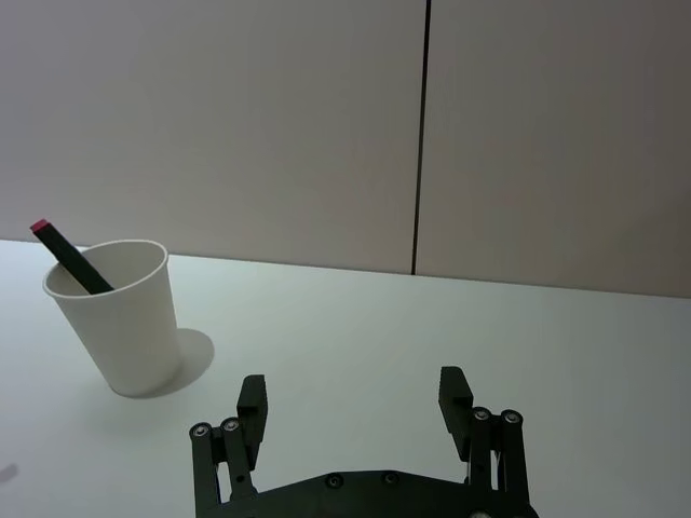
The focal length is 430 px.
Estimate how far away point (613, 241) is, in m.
0.45
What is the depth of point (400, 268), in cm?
51.8
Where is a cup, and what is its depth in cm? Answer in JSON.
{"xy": [125, 326], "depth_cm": 31.9}
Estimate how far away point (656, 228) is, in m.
0.43
